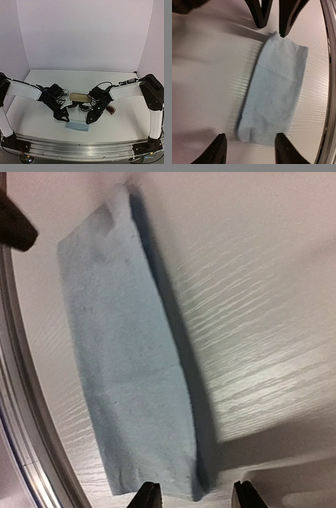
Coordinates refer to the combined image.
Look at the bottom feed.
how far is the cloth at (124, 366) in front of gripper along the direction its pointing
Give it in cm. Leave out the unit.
4.4
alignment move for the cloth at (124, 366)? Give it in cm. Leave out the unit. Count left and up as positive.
3.3, 3.3
